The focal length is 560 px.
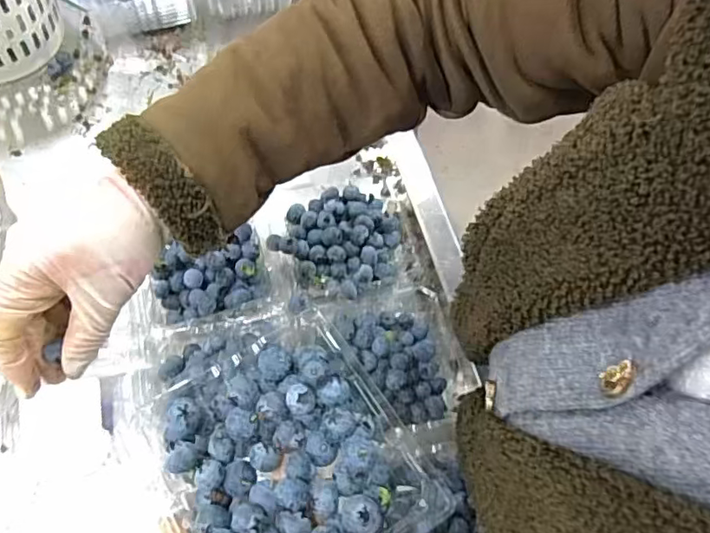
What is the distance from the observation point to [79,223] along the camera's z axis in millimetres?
258

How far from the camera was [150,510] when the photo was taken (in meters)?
0.416

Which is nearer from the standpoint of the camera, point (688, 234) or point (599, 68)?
point (688, 234)

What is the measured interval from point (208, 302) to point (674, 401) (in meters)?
0.333

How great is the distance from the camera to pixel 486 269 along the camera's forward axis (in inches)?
12.17

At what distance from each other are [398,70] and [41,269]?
0.211 metres

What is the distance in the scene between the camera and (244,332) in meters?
0.441

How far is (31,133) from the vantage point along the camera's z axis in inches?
21.19

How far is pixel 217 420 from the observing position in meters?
0.283

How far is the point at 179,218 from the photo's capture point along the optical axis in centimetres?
26.6

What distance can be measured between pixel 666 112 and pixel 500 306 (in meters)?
0.117

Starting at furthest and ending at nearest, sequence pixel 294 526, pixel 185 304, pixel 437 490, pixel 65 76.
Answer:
pixel 65 76 > pixel 185 304 > pixel 437 490 > pixel 294 526

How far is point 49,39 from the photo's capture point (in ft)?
1.878

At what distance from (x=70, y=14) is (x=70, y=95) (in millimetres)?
135

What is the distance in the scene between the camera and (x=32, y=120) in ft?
1.781

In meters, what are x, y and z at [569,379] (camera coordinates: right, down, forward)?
(0.091, 0.049, 0.256)

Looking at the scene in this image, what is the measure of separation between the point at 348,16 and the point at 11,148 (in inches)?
16.57

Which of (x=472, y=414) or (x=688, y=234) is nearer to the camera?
(x=688, y=234)

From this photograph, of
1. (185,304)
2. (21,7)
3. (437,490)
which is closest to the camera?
(437,490)

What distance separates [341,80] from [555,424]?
0.197m

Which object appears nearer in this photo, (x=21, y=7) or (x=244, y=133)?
(x=244, y=133)

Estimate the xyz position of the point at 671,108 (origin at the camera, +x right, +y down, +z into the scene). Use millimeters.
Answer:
(108, -55, 207)

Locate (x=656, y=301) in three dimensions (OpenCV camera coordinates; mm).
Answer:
(114, 13, 231)
